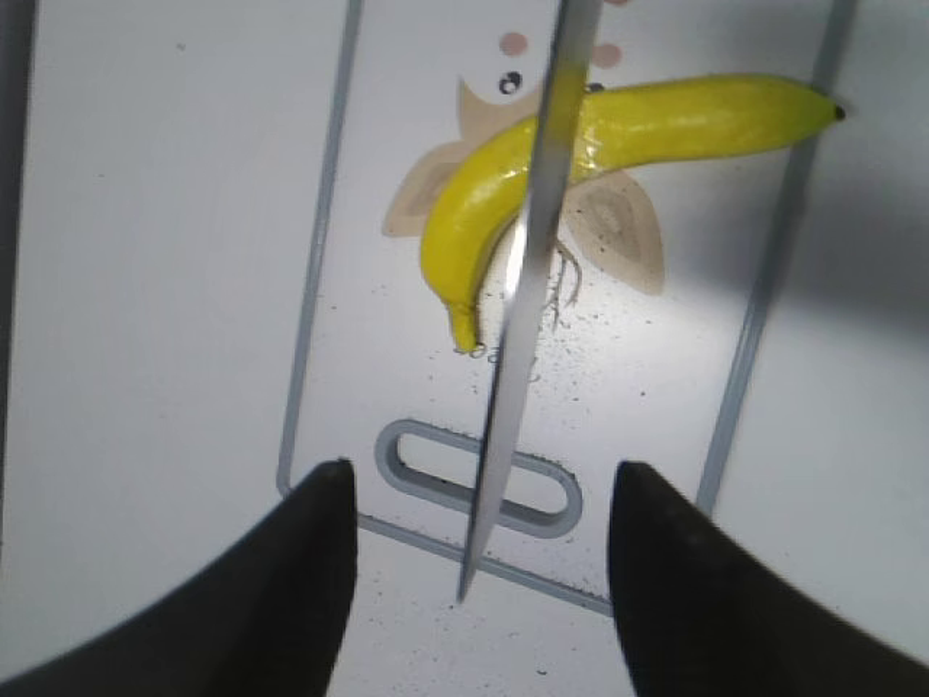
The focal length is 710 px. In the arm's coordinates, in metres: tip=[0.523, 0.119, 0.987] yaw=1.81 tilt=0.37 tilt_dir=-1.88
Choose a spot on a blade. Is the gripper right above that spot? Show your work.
Blade: pixel (530, 278)
Going straight down, the gripper lands at: (628, 324)
Error right in the picture ≈ -0.047 m
Error up in the picture ≈ 0.020 m
Picture right, in the arm's axes = (cos(yaw), sin(yaw)) = (cos(1.81), sin(1.81)) = (-0.237, 0.972)
Picture up, in the arm's axes = (-sin(yaw), cos(yaw)) = (-0.972, -0.237)
Move = error right · picture right + error up · picture up = -0.047 · (-0.237, 0.972) + 0.020 · (-0.972, -0.237) = (-0.008, -0.050) m
New position = tip + move = (0.523, 0.119) + (-0.008, -0.050) = (0.515, 0.069) m
Length of the move = √((-0.008)² + (-0.050)²) = 0.051 m
Lined up (within 0.02 m)? 0.051 ≥ 0.02, so no
